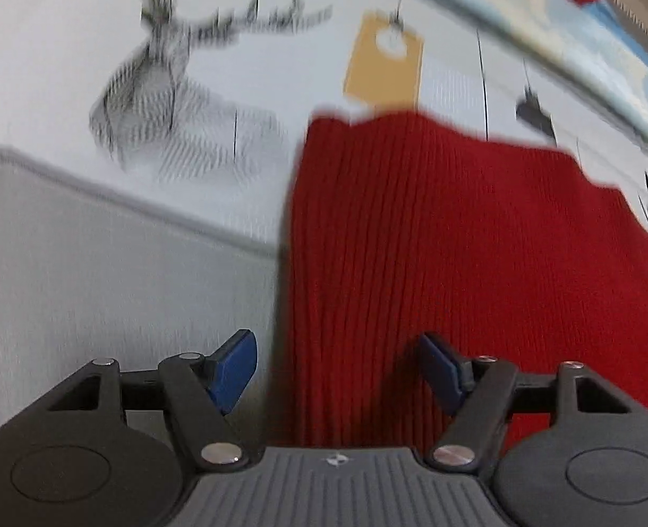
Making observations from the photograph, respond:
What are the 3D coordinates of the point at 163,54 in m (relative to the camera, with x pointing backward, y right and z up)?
(-0.215, -0.105, 0.132)

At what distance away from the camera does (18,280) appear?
0.502 ft

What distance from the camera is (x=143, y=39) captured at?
0.701ft

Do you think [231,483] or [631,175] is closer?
[231,483]

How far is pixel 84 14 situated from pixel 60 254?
0.592ft

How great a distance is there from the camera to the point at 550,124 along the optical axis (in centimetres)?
34.1

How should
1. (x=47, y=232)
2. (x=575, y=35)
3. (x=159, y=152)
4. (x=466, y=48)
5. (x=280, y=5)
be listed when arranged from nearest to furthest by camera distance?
(x=47, y=232) < (x=159, y=152) < (x=280, y=5) < (x=466, y=48) < (x=575, y=35)

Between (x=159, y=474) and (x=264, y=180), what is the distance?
17.7cm

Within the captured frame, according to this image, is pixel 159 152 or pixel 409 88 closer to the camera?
pixel 159 152

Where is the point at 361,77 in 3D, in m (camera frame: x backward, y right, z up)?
(-0.264, 0.026, 0.133)

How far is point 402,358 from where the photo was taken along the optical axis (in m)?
0.17

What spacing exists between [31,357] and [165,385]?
0.12 m

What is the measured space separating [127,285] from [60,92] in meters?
0.13

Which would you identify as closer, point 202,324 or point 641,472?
point 641,472

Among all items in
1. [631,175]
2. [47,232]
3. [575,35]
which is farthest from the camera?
[575,35]

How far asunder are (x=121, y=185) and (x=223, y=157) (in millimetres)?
58

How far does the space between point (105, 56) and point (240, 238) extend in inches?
6.03

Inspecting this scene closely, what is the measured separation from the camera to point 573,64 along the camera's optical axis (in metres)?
0.40

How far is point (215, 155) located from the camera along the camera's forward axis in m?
0.21

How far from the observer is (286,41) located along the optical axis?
251 mm

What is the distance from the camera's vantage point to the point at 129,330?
16.7 centimetres

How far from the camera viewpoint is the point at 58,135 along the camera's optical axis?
0.18 m

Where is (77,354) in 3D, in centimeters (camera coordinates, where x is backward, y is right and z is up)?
(-15.5, -11.3, -4.3)
